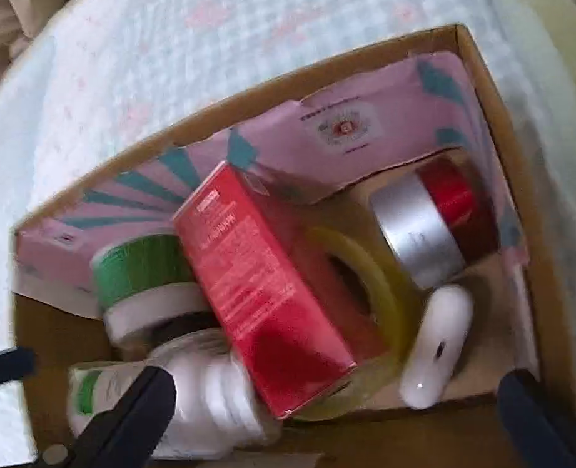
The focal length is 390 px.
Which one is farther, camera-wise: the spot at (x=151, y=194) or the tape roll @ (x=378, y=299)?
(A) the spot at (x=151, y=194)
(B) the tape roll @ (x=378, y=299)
(A)

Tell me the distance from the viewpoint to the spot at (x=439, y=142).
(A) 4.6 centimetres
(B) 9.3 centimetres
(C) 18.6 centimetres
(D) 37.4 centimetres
(C)

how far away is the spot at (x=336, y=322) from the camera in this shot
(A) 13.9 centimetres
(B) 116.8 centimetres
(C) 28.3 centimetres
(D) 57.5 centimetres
(A)

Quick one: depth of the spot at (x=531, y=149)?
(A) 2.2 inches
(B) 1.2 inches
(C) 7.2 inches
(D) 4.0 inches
(C)

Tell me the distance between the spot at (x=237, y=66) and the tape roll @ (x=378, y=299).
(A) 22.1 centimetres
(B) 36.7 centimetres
(A)

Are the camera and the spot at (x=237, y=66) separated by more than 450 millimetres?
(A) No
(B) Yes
(A)

